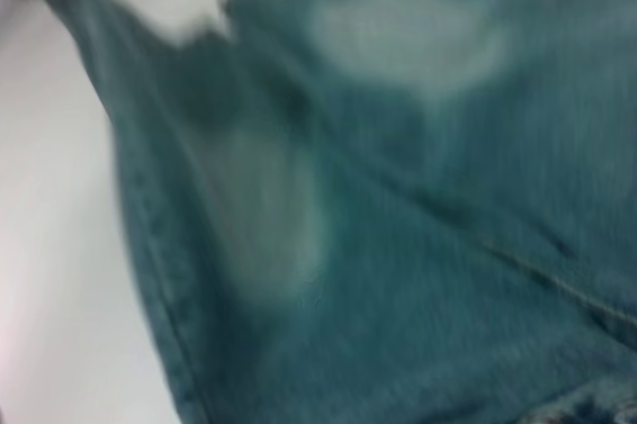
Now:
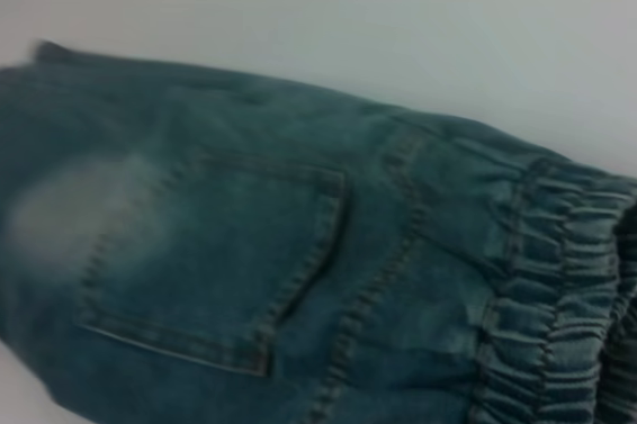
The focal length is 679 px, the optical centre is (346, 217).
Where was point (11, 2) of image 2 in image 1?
out of view
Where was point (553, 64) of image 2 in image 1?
out of view
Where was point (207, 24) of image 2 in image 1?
out of view
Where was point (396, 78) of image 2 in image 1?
out of view
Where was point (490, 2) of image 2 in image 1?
out of view
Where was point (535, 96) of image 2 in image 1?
out of view
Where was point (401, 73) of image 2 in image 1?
out of view
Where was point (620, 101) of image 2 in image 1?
out of view
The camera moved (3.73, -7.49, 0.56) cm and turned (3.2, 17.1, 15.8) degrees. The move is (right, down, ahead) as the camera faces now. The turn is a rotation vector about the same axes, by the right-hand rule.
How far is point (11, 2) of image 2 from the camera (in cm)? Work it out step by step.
Match in image 1: out of view, so can't triangulate
Depth ≈ 62.9 cm
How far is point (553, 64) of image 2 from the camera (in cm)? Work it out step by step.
Match in image 1: out of view, so can't triangulate
Depth ≈ 35.1 cm
